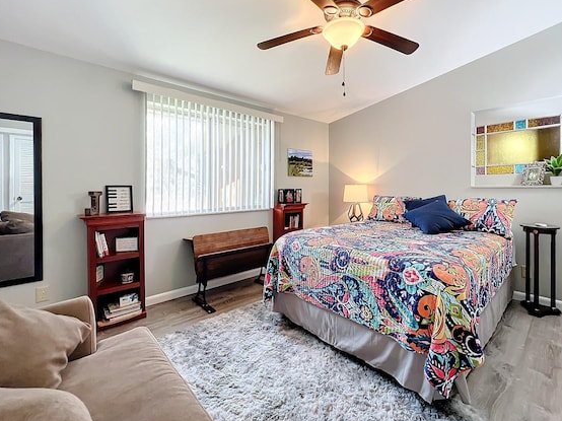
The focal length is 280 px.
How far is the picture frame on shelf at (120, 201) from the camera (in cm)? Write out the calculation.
Edge pixels: (104, 199), (132, 199)
True size ≈ 27.3 cm
Size in pixels = 132 - 104 = 28 px
Distance = focal length · true size / size in pixels = 280 · 27.3 / 28 = 273.0 cm
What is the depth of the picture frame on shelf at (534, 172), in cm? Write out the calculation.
Edge pixels: (534, 162), (534, 186)
True size ≈ 26.4 cm
Size in pixels = 186 - 162 = 24 px
Distance = focal length · true size / size in pixels = 280 · 26.4 / 24 = 308.0 cm
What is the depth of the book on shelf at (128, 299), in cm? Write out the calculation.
Edge pixels: (118, 301), (138, 297)
True size ≈ 18.9 cm
Size in pixels = √((138 - 118)² + (301 - 297)²) = 20 px
Distance = focal length · true size / size in pixels = 280 · 18.9 / 20 = 264.6 cm
